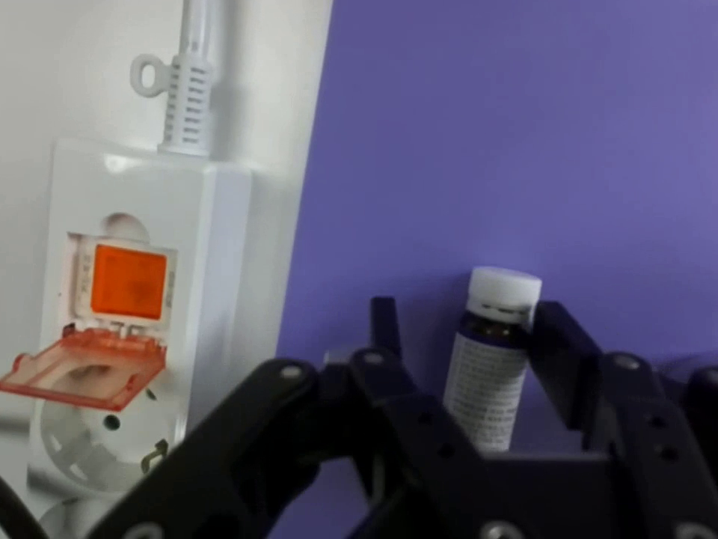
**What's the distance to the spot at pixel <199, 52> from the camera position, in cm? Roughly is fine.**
17 cm

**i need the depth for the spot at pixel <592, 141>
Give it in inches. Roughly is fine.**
7 in

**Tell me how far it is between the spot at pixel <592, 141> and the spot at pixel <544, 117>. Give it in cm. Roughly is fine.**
2 cm

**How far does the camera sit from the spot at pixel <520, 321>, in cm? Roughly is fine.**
17 cm

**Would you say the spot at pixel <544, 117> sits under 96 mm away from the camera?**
No

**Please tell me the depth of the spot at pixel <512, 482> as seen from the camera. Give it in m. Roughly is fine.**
0.09 m

